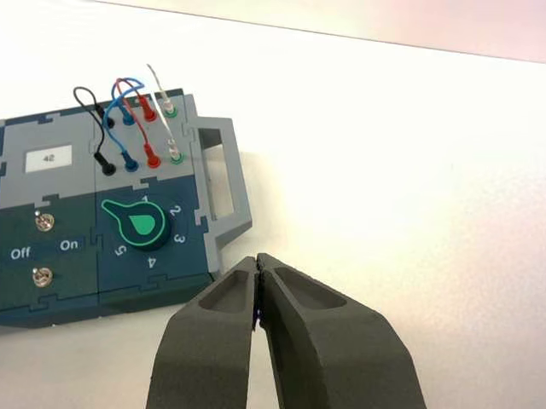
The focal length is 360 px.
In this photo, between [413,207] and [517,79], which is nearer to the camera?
[413,207]

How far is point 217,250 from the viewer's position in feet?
1.051

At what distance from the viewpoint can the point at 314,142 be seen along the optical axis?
0.461 m

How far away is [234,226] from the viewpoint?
32.8 centimetres

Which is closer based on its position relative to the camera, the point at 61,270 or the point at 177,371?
the point at 177,371

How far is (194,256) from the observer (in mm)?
314

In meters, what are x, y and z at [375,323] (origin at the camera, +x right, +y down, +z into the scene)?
(0.022, 0.026, 0.083)

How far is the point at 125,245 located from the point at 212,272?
0.083 metres

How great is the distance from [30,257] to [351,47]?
1.560ft

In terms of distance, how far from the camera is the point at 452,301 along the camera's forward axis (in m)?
0.401

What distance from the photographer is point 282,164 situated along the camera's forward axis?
1.467 ft

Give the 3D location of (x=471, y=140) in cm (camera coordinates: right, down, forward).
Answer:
(24.2, -7.9, 47.4)

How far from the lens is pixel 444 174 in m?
0.454

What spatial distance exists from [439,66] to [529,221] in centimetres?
22.7

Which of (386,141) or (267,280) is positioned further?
(386,141)

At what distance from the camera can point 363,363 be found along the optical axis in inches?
2.86

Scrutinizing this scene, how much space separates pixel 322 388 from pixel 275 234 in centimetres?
34.3
